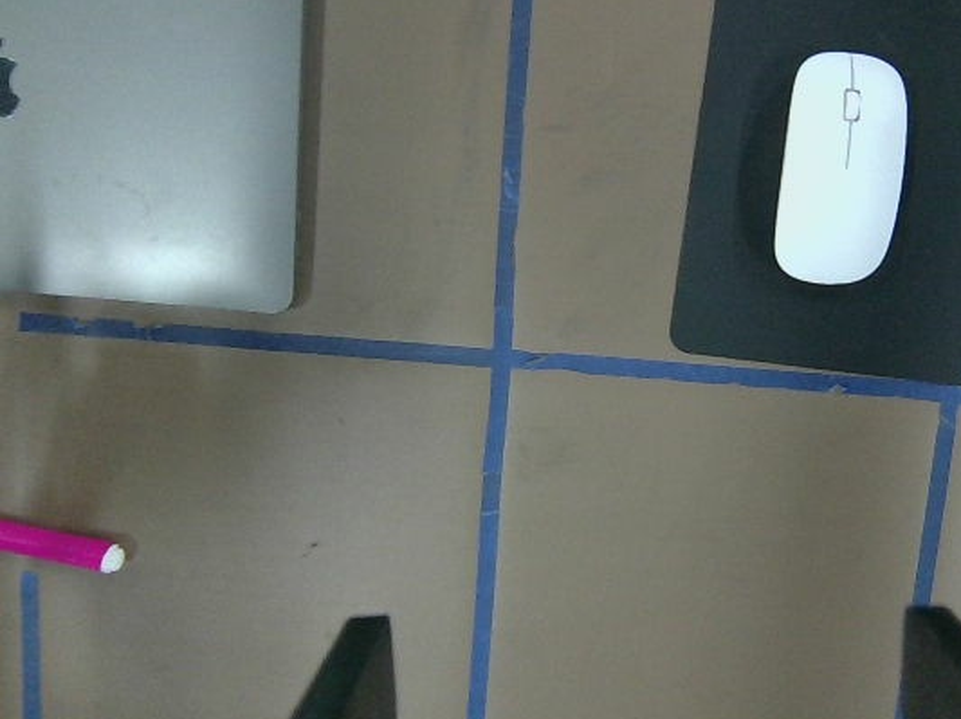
Question: Could a parallel gripper set to 3 cm close around the white mouse at pixel (842, 164)?
Answer: No

Question: How far does the white mouse at pixel (842, 164) extend at its longest, in centimeters?
Answer: 11.1 cm

